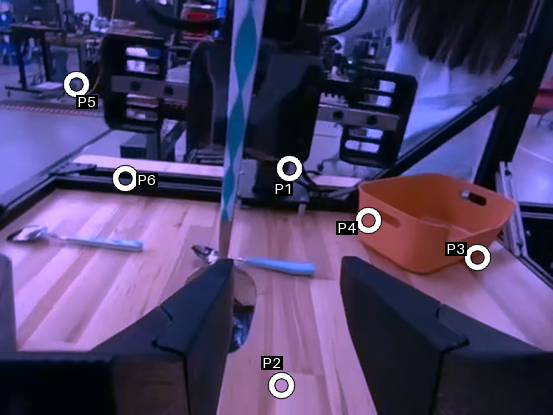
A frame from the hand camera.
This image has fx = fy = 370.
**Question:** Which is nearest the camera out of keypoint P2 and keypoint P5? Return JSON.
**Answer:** {"value": "keypoint P2"}

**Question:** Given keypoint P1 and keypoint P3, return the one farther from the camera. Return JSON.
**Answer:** {"value": "keypoint P1"}

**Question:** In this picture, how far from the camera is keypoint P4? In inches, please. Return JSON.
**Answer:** {"value_in": 20.3}

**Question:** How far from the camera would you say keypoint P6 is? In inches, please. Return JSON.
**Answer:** {"value_in": 25.6}

